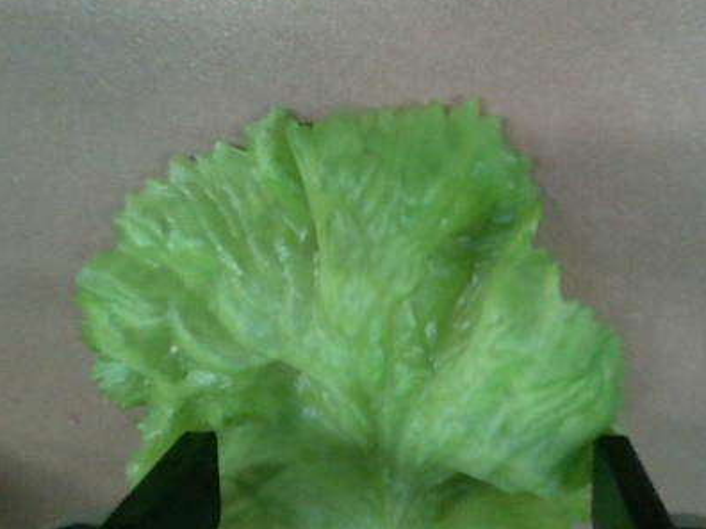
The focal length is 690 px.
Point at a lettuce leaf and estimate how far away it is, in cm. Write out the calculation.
Location: (353, 353)
Opposite edges: (95, 379), (620, 360)
Size in pixels = √((620 − 95)² + (379 − 360)²) = 525 px
Physical size ≈ 11.5 cm
Depth = focal length × physical size / size in pixels = 690 × 11.5 / 525 = 15.1 cm
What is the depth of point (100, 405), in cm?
16.3
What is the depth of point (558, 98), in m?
0.149
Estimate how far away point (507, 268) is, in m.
0.139
